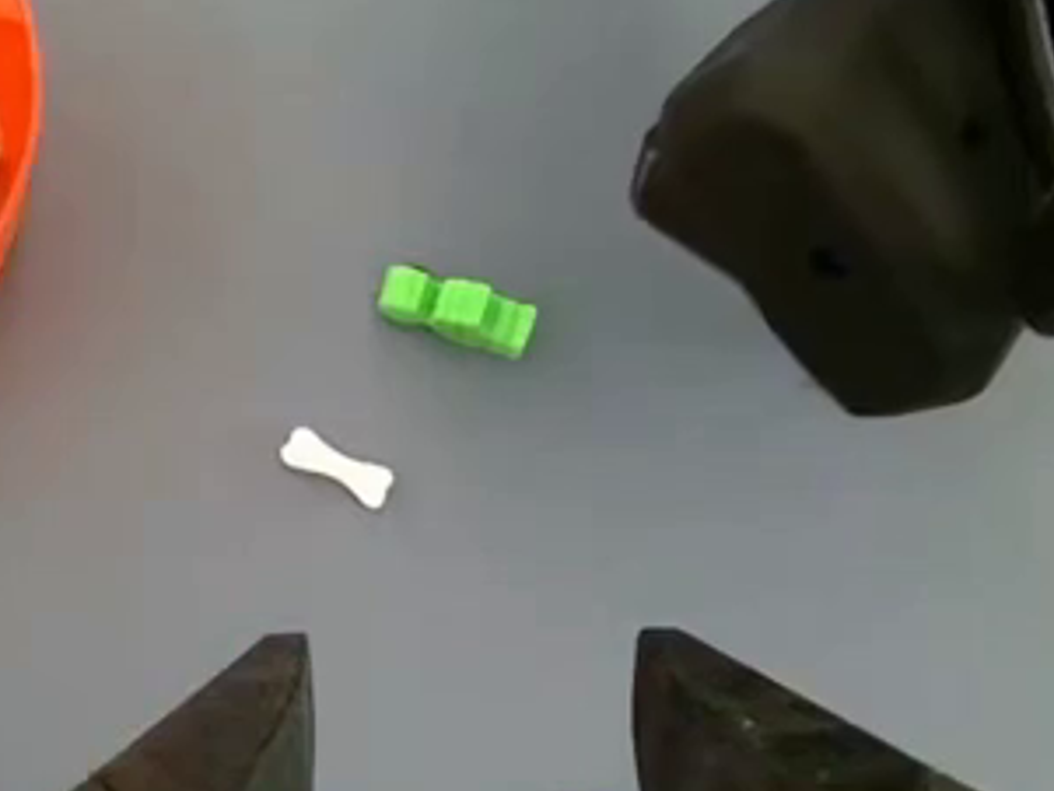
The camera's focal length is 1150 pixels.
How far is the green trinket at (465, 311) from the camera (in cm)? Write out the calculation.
Physical size ≈ 3.5 cm
Endpoints: (379, 285), (533, 333)
Apparent size = √((533 - 379)² + (333 - 285)²) = 161 px
Depth = focal length × physical size / apparent size = 1150 × 3.5 / 161 = 25.0 cm
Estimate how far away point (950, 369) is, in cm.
16.3
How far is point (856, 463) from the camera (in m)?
0.28
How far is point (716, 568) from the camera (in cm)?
26.7
